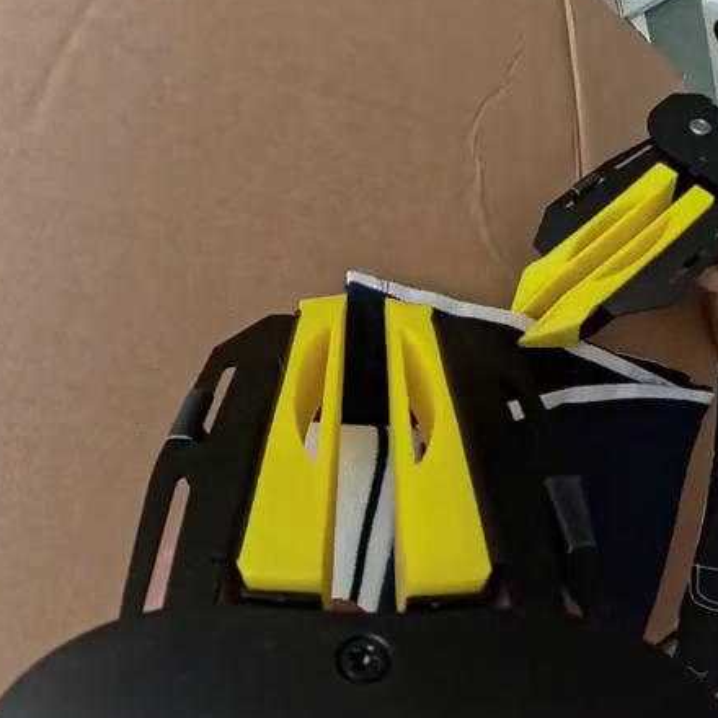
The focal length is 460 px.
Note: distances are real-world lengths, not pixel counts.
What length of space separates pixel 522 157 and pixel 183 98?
0.26m

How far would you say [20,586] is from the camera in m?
0.20

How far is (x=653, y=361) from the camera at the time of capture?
1.346 feet

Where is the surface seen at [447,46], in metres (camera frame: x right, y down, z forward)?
(0.071, -0.239, 0.301)

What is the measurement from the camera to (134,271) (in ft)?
0.74

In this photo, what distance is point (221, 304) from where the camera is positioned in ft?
0.81

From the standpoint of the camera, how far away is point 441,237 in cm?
30.1

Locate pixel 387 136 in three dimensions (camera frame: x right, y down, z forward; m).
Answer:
(0.020, -0.147, 0.282)

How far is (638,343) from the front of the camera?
394 mm

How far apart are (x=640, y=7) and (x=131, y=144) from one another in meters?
2.67

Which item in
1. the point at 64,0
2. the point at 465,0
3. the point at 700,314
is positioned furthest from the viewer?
the point at 700,314

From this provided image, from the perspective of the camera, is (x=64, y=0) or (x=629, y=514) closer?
(x=64, y=0)

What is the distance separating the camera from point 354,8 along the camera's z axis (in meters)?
0.27

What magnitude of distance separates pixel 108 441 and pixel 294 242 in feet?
0.50

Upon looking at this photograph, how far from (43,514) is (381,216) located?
0.878 ft

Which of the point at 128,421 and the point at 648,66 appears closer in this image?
the point at 128,421

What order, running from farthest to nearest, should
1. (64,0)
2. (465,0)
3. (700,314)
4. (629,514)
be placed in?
(700,314)
(629,514)
(465,0)
(64,0)

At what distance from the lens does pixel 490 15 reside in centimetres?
31.9

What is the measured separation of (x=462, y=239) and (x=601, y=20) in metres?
0.36

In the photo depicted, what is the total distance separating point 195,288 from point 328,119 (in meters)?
0.14

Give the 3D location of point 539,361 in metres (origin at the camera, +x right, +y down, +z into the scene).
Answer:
(0.122, 0.003, 0.299)

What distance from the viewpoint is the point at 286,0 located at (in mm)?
248
